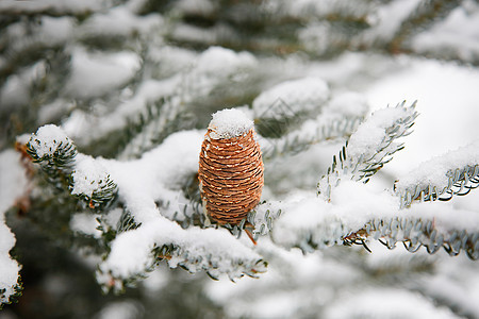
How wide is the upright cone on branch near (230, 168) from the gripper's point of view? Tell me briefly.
Around 5.2 cm, I'd say.
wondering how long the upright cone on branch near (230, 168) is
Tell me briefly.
Maybe 9.4 cm.
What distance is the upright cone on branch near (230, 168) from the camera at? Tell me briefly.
Estimated at 36.7 cm.
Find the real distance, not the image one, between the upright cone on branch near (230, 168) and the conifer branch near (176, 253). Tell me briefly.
Just about 8.0 cm.
